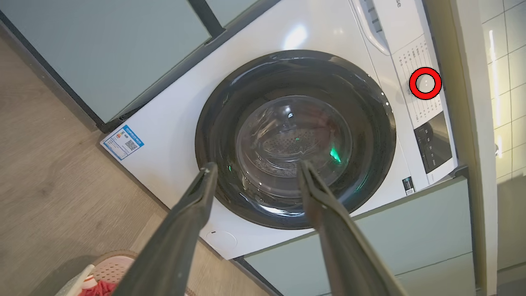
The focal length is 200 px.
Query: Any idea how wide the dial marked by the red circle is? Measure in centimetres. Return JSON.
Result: {"value_cm": 6.1}
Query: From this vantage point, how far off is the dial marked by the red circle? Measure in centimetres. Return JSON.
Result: {"value_cm": 41.8}
